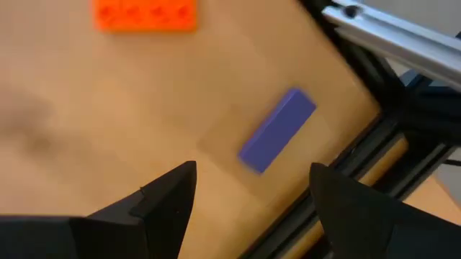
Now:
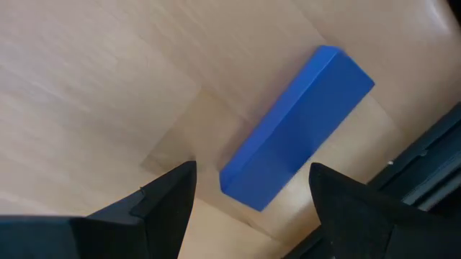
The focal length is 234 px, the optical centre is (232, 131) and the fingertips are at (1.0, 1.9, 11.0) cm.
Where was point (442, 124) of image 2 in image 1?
[361, 136]
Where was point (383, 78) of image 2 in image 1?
[324, 104]
